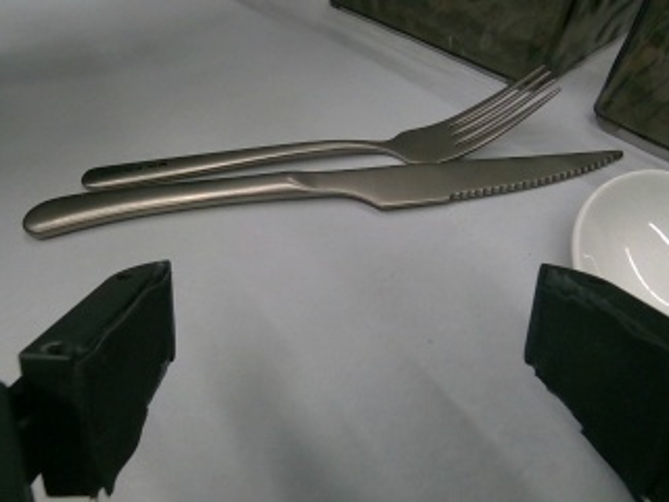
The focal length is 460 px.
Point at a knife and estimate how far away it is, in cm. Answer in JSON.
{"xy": [396, 187], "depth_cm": 16.8}
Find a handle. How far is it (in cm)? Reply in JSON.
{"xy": [78, 212], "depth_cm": 17.6}
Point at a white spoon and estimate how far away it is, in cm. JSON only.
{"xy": [657, 235], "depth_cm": 13.0}
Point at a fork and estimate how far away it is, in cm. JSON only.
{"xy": [440, 141], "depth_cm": 18.2}
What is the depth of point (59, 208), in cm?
17.9
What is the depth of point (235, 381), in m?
0.130
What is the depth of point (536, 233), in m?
0.152
